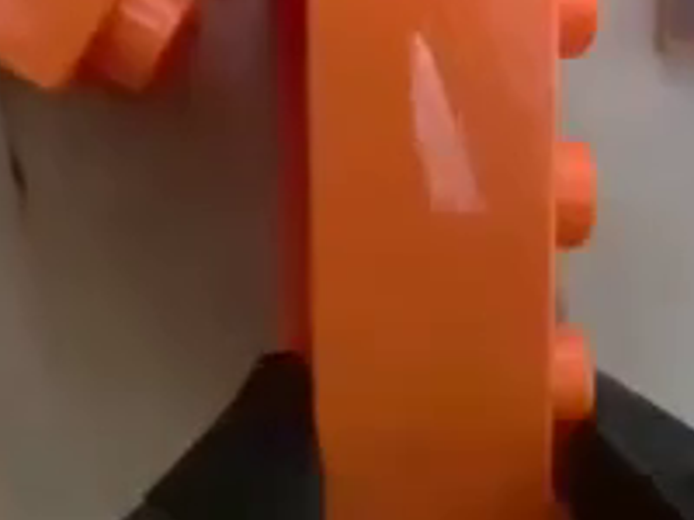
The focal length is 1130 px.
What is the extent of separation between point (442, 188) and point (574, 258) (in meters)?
0.04

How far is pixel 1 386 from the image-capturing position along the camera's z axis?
0.400 feet

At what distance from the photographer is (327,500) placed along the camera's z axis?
0.09 metres

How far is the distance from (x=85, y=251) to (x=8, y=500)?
2.9cm

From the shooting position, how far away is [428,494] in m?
0.09

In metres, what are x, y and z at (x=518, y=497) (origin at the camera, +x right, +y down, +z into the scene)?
(0.014, 0.019, 0.094)

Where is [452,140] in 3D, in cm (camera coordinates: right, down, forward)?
(0.8, -1.0, 9.0)

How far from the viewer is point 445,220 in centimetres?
9.1

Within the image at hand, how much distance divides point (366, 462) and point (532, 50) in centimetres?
3.6

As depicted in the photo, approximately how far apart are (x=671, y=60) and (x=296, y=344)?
0.175 feet

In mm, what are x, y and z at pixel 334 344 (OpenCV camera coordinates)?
(-1, 7, 91)

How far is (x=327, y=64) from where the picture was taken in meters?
0.09

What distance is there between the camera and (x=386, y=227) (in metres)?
0.09

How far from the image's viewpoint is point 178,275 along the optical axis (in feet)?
0.40

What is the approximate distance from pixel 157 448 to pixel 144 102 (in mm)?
38

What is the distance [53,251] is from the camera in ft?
0.39

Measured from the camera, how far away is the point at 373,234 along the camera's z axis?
9.0 centimetres
